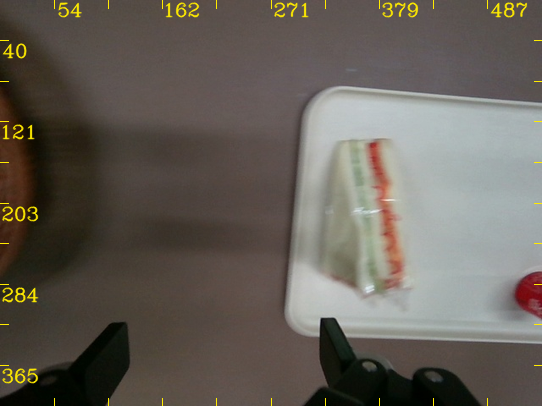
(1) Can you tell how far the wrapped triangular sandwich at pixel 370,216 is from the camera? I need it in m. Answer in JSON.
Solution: {"result_m": 0.300}
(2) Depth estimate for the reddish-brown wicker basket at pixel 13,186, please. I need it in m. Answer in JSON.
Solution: {"result_m": 0.266}
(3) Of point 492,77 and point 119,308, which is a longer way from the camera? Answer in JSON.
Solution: {"result": "point 119,308"}
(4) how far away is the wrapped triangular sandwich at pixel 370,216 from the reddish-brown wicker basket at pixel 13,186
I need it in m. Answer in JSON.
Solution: {"result_m": 0.303}
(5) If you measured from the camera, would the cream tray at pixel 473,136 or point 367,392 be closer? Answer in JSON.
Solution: {"result": "point 367,392"}
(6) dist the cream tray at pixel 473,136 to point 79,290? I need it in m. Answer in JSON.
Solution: {"result_m": 0.444}
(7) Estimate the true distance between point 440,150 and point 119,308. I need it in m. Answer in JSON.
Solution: {"result_m": 0.381}
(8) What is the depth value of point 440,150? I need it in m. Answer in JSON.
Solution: {"result_m": 0.329}
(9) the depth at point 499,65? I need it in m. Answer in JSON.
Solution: {"result_m": 0.310}
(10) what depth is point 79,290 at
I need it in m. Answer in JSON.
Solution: {"result_m": 0.356}
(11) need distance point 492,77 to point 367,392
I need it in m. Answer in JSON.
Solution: {"result_m": 0.337}
